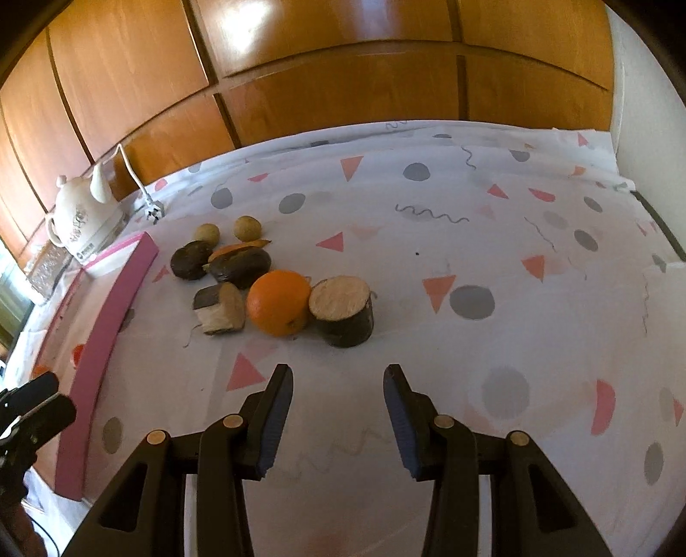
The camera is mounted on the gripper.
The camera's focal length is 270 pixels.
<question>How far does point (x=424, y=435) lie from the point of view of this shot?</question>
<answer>6.9 cm.</answer>
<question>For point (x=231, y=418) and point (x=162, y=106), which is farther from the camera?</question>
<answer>Point (x=162, y=106).</answer>
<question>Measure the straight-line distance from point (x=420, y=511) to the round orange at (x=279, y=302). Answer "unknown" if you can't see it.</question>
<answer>13.2 cm.</answer>
